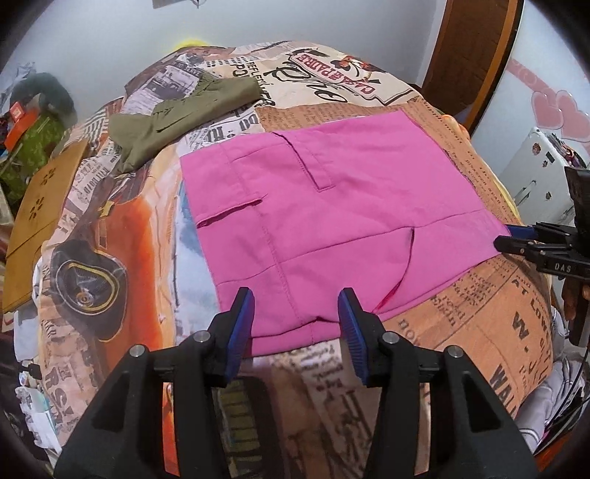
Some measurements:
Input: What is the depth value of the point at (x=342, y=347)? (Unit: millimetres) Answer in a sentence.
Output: In this image, the depth of the point at (x=342, y=347) is roughly 108 millimeters.
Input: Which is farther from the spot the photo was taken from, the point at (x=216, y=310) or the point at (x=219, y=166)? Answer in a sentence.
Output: For the point at (x=216, y=310) versus the point at (x=219, y=166), the deeper object is the point at (x=219, y=166).
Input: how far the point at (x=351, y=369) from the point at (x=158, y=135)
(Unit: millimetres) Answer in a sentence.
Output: The vector from the point at (x=351, y=369) to the point at (x=158, y=135) has a length of 410 millimeters.
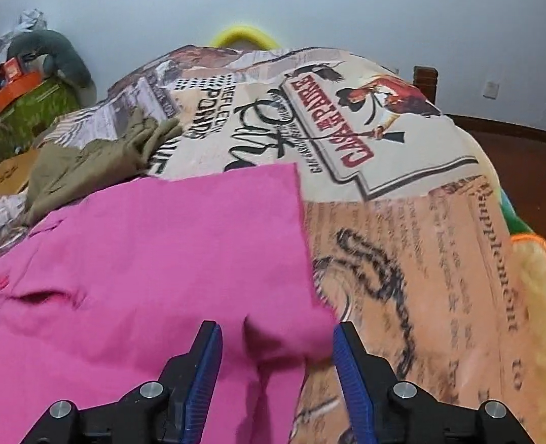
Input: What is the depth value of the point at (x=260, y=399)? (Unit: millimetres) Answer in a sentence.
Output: In this image, the depth of the point at (x=260, y=399) is roughly 145 millimeters.
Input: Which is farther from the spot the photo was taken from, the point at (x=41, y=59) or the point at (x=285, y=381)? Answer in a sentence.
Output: For the point at (x=41, y=59) versus the point at (x=285, y=381), the deeper object is the point at (x=41, y=59).
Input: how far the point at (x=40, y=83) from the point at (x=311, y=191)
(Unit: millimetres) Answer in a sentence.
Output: The vector from the point at (x=40, y=83) to the point at (x=311, y=191) has a length of 1685 millimeters.
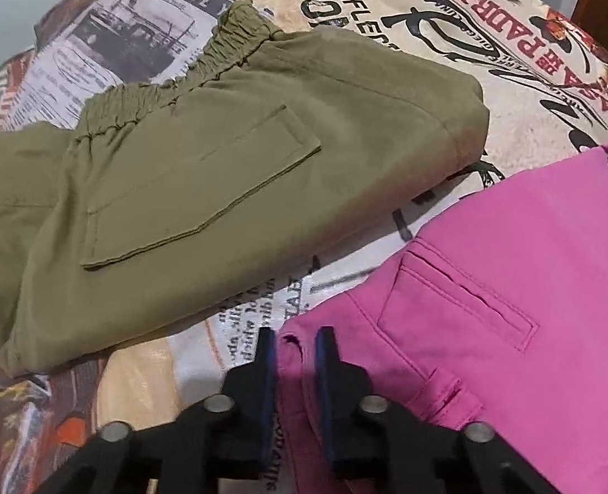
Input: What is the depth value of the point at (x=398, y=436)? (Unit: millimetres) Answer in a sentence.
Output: In this image, the depth of the point at (x=398, y=436) is roughly 66 millimeters.
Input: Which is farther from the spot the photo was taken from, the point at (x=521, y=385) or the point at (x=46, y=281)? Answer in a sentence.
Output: For the point at (x=521, y=385) versus the point at (x=46, y=281), the deeper object is the point at (x=46, y=281).
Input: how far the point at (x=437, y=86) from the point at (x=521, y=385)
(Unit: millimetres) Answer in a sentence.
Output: The vector from the point at (x=437, y=86) to the point at (x=521, y=385) has a length of 124 millimeters.
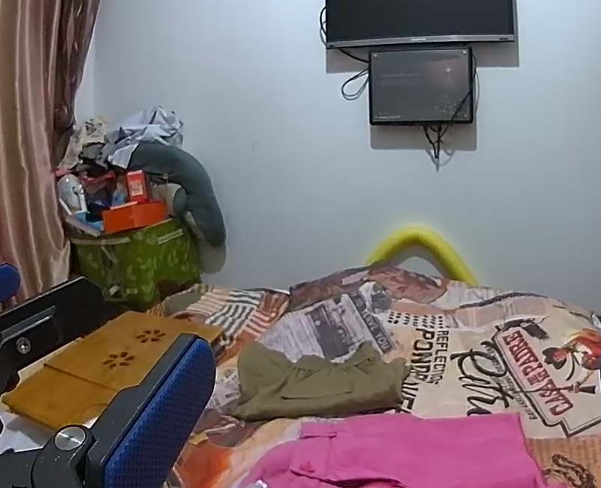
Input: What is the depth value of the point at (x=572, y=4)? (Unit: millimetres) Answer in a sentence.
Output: In this image, the depth of the point at (x=572, y=4) is roughly 1351 millimeters.
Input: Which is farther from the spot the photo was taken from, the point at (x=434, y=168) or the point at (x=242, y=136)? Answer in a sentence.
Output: For the point at (x=434, y=168) versus the point at (x=242, y=136), the deeper object is the point at (x=242, y=136).
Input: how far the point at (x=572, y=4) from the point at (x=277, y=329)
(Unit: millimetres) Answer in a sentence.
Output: The vector from the point at (x=572, y=4) to the point at (x=277, y=329) has a length of 1566 millimeters.
